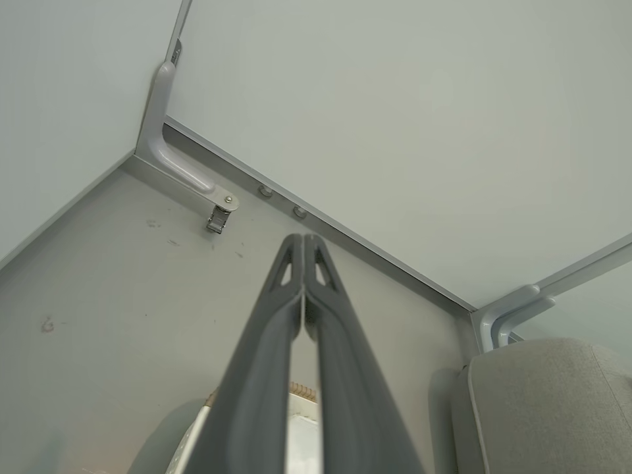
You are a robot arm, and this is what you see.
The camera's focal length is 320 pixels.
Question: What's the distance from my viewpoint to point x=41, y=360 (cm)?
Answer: Point x=41, y=360 sits about 38 centimetres away.

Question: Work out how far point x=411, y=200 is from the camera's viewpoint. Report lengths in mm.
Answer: Roughly 699 millimetres from the viewpoint.

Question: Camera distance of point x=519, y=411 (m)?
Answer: It's about 0.55 metres away.

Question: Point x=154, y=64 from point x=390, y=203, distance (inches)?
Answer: About 20 inches.

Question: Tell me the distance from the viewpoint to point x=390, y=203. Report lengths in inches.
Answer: It's 28 inches away.

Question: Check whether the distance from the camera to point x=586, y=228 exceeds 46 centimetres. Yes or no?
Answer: Yes.

